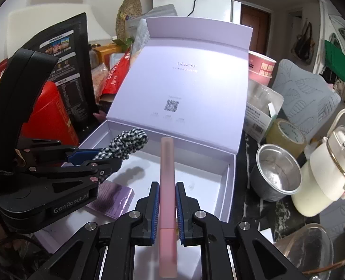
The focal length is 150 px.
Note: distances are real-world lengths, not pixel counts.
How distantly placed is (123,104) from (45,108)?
138 millimetres

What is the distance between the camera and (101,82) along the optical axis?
11.50 inches

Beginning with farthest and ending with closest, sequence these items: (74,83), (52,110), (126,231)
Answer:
(74,83)
(52,110)
(126,231)

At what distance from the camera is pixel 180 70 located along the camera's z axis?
0.234m

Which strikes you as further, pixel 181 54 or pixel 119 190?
pixel 181 54

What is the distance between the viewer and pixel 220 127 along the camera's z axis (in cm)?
19.8

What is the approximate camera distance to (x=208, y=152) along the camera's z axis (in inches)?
8.00

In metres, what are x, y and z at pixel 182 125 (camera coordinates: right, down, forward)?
(0.015, -0.021, 0.208)

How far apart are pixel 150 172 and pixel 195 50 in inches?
9.56

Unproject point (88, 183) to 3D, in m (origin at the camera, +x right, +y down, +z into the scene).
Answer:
(-0.063, 0.032, 0.092)

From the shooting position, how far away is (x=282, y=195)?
15.4cm

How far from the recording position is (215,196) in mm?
197

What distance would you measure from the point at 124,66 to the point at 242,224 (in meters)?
0.324

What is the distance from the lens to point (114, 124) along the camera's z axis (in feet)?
0.774

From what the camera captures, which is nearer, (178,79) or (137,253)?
(137,253)

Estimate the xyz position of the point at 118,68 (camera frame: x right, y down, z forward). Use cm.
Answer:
(-11.6, -15.8, 27.5)

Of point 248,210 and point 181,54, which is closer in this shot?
point 248,210

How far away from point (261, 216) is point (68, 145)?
0.285 m

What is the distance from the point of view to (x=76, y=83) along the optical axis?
0.777 ft

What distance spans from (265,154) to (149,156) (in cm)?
20.5

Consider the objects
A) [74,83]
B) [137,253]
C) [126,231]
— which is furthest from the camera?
[74,83]

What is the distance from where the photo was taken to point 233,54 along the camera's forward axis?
229 mm

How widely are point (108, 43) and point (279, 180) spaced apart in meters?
0.622
